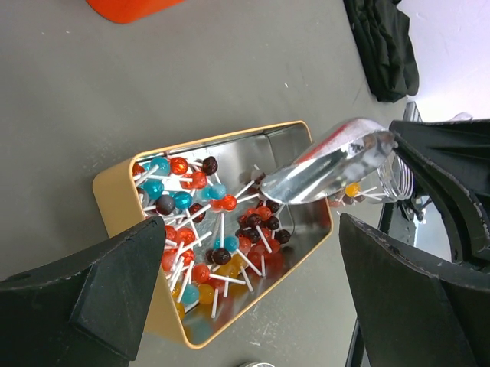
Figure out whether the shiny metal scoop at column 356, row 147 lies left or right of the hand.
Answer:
Hmm, right.
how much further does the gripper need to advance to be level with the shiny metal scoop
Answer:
8.3 cm in the pointing direction.
